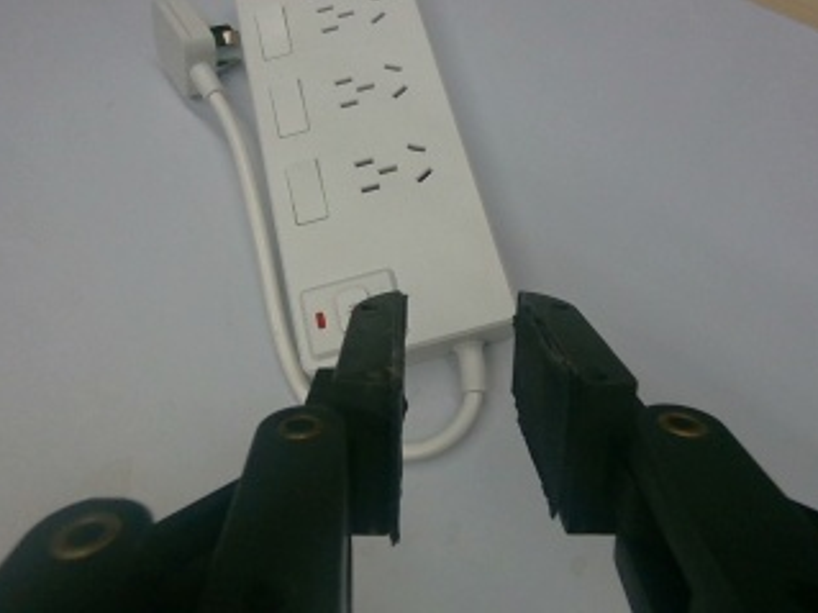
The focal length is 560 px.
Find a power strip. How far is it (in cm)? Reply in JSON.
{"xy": [380, 221], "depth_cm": 22.7}
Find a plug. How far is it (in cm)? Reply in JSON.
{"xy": [191, 42], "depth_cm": 25.4}
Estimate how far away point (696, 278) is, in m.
0.232
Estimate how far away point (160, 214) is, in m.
0.267
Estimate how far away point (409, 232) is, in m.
0.225
